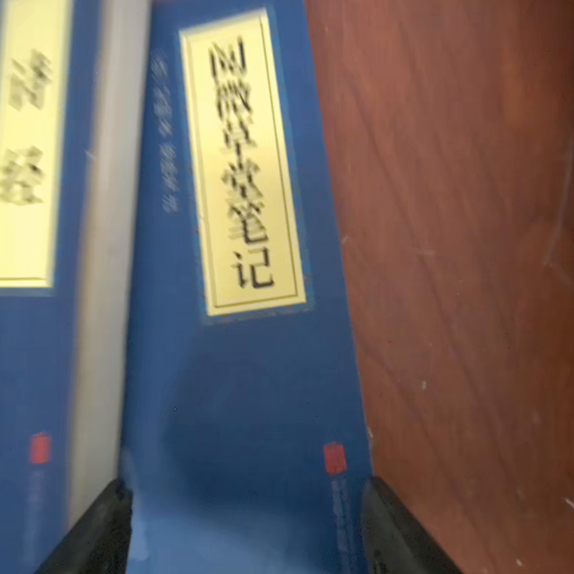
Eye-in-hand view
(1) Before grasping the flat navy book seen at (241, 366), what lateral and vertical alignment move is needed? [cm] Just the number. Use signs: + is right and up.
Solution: [-0.5, 1.9]
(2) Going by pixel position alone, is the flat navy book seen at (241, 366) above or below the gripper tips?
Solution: above
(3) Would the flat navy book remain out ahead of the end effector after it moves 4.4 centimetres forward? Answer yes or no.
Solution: no
